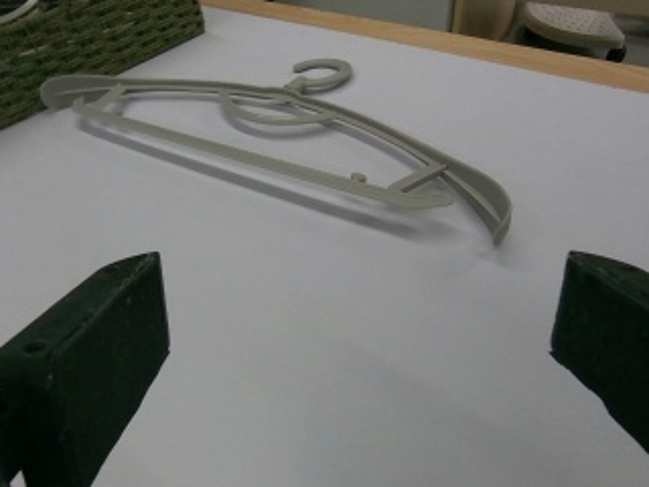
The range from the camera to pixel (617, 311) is 80 mm.
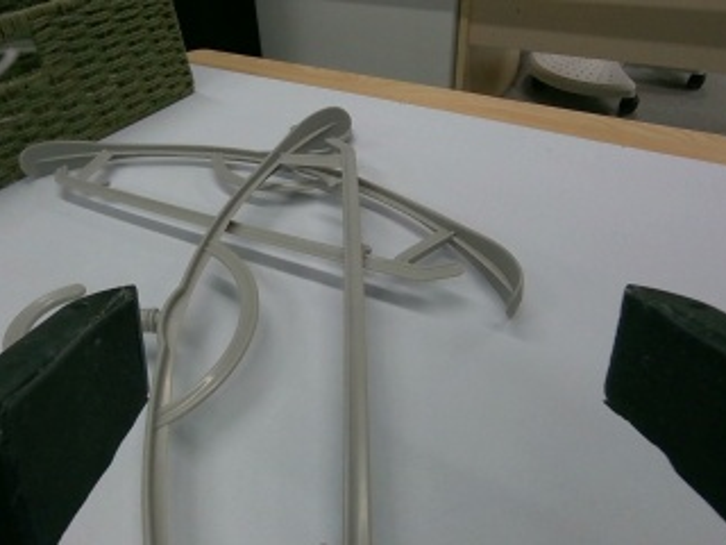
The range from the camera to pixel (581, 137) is 449 mm.
